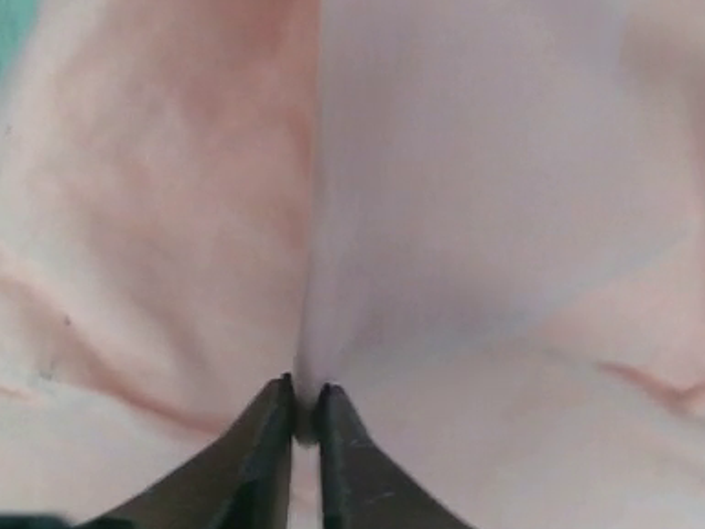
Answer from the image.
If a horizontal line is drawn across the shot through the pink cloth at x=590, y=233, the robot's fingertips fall below it.
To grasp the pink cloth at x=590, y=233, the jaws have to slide right.
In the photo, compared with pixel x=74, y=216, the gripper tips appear lower.
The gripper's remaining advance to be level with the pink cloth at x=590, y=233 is 3 in.
